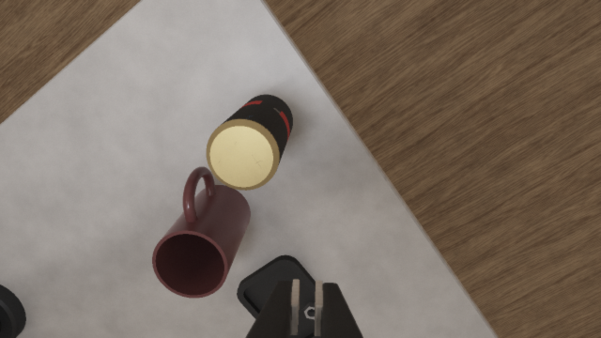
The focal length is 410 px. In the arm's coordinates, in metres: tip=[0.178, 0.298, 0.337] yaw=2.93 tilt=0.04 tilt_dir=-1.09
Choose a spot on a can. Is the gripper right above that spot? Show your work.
Can: pixel (250, 143)
Spot straight below the gripper: (319, 124)
Gap right in the image ~ -0.047 m
Gap up in the image ~ 0.012 m (measured in the arm's xy plane; from this camera angle, the point appears below the landing spot)
Image right, in the arm's axes = (cos(yaw), sin(yaw)) = (cos(2.93), sin(2.93)) = (-0.978, 0.210)
Image up, in the arm's axes = (-sin(yaw), cos(yaw)) = (-0.210, -0.978)
Move = gap right * image right + gap up * image up = -0.047 * (-0.978, 0.210) + 0.012 * (-0.210, -0.978) = (0.043, -0.022) m
New position = tip + move = (0.178, 0.298) + (0.043, -0.022) = (0.221, 0.276) m
Length of the move = sqrt(0.043**2 + (-0.022)**2) = 0.048 m
Lined up (within 0.02 m)? 0.048 >= 0.02, so no
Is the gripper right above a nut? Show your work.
Nut: pixel (308, 313)
Spot straight below the gripper: (319, 124)
Gap right in the image ~ -0.004 m
Gap up in the image ~ -0.222 m
Image right, in the arm's axes = (cos(yaw), sin(yaw)) = (cos(2.93), sin(2.93)) = (-0.978, 0.210)
Image up, in the arm's axes = (-sin(yaw), cos(yaw)) = (-0.210, -0.978)
Move = gap right * image right + gap up * image up = -0.004 * (-0.978, 0.210) + (-0.222) * (-0.210, -0.978) = (0.051, 0.216) m
New position = tip + move = (0.178, 0.298) + (0.051, 0.216) = (0.229, 0.514) m
Length of the move = sqrt(0.051**2 + 0.216**2) = 0.222 m
Lined up (within 0.02 m)? 0.222 >= 0.02, so no
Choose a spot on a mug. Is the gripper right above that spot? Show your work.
Mug: pixel (194, 254)
Spot straight below the gripper: (319, 124)
Gap right in the image ~ -0.120 m
Gap up in the image ~ -0.129 m
Image right, in the arm's axes = (cos(yaw), sin(yaw)) = (cos(2.93), sin(2.93)) = (-0.978, 0.210)
Image up, in the arm's axes = (-sin(yaw), cos(yaw)) = (-0.210, -0.978)
Move = gap right * image right + gap up * image up = -0.120 * (-0.978, 0.210) + (-0.129) * (-0.210, -0.978) = (0.144, 0.101) m
New position = tip + move = (0.178, 0.298) + (0.144, 0.101) = (0.322, 0.399) m
Length of the move = sqrt(0.144**2 + 0.101**2) = 0.176 m
Lined up (within 0.02 m)? 0.176 >= 0.02, so no
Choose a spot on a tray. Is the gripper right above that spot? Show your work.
Tray: pixel (265, 282)
Spot straight below the gripper: (319, 124)
Gap right in the image ~ -0.054 m
Gap up in the image ~ -0.187 m
Image right, in the arm's axes = (cos(yaw), sin(yaw)) = (cos(2.93), sin(2.93)) = (-0.978, 0.210)
Image up, in the arm's axes = (-sin(yaw), cos(yaw)) = (-0.210, -0.978)
Move = gap right * image right + gap up * image up = -0.054 * (-0.978, 0.210) + (-0.187) * (-0.210, -0.978) = (0.092, 0.172) m
New position = tip + move = (0.178, 0.298) + (0.092, 0.172) = (0.270, 0.470) m
Length of the move = sqrt(0.092**2 + 0.172**2) = 0.195 m
Lined up (within 0.02 m)? 0.195 >= 0.02, so no
